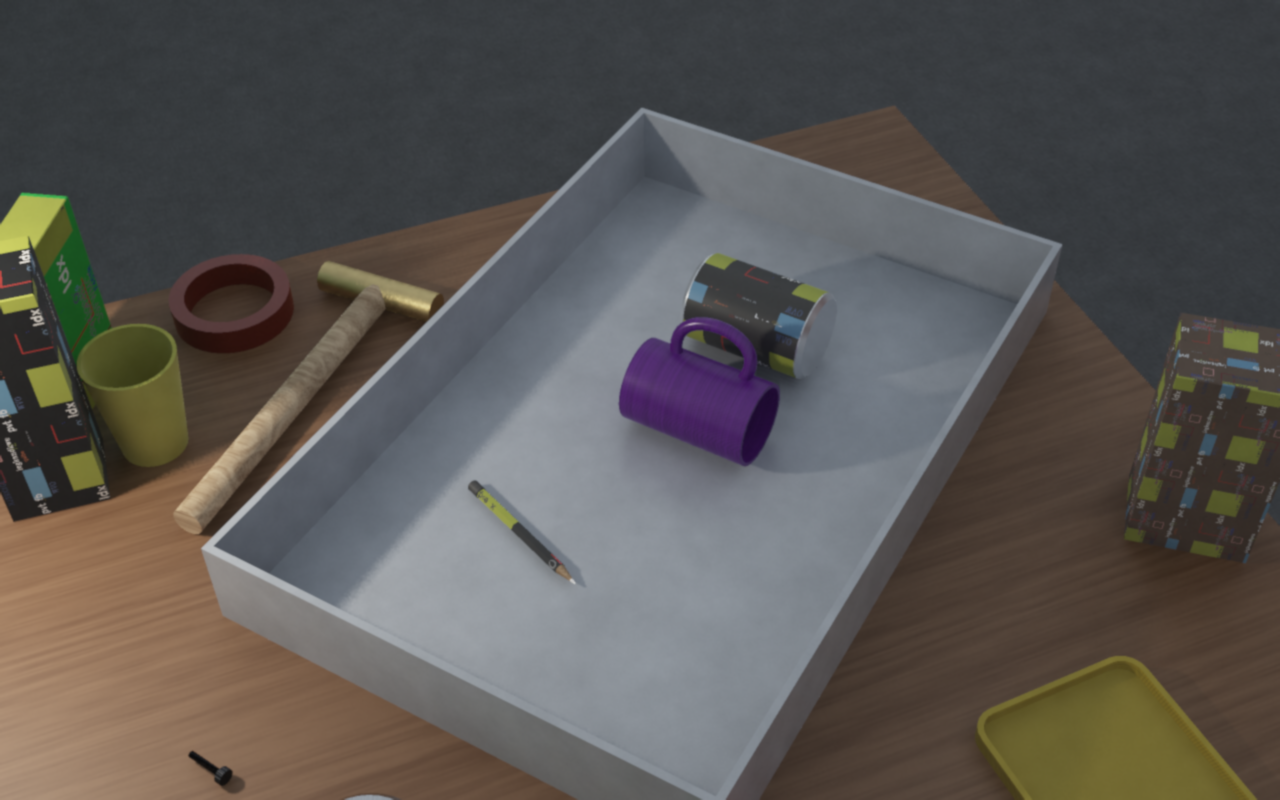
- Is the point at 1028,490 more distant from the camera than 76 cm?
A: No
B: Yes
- B
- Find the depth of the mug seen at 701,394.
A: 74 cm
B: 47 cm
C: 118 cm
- C
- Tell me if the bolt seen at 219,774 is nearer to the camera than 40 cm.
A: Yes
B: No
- B
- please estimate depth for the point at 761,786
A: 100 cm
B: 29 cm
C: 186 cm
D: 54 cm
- A
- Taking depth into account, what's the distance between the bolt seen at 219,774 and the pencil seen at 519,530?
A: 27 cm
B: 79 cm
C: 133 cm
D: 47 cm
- A
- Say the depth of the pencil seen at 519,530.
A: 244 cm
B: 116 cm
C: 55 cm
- B
